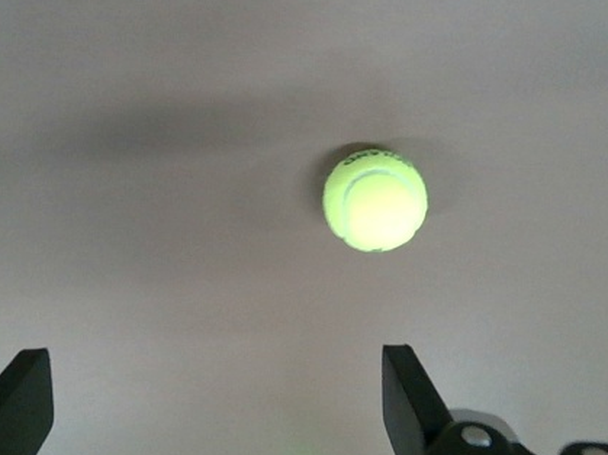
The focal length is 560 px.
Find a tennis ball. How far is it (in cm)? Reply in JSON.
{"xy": [375, 200], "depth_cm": 34.8}
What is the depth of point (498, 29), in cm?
34.9
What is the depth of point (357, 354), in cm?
47.9
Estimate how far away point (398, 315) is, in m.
0.458
